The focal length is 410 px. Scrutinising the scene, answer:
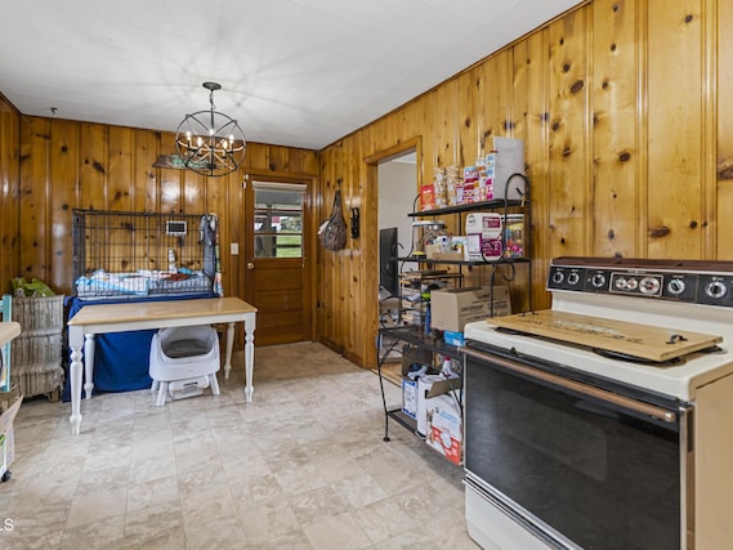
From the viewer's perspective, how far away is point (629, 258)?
1.84 metres

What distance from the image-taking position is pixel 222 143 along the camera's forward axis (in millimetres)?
3042

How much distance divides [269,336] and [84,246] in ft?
6.93

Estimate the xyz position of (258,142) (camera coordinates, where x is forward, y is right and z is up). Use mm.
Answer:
(4592, -1226, 1498)

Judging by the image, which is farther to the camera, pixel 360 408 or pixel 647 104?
pixel 360 408

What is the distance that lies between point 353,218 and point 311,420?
7.08 ft

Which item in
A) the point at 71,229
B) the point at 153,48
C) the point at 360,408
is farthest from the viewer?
the point at 71,229

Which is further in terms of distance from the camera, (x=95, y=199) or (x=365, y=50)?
(x=95, y=199)

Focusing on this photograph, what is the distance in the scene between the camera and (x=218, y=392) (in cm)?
326

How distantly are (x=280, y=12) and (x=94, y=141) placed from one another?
2.81 m

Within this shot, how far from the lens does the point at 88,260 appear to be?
387cm

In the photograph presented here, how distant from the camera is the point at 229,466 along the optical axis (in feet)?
7.20

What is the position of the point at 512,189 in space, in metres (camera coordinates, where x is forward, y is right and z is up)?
(2.16, 0.76, 0.45)

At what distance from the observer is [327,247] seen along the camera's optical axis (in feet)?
14.7

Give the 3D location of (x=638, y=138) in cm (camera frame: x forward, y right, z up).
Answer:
(183, 120, 60)

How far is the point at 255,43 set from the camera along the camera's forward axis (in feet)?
7.82

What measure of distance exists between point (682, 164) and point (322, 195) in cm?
379

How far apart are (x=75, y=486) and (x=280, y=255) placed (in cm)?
324

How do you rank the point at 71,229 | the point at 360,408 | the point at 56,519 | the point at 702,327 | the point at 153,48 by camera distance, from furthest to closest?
the point at 71,229
the point at 360,408
the point at 153,48
the point at 56,519
the point at 702,327

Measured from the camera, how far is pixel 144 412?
2.90m

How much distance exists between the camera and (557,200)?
2.17 meters

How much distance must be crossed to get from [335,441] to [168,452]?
97 centimetres

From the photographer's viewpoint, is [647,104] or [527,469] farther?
[647,104]
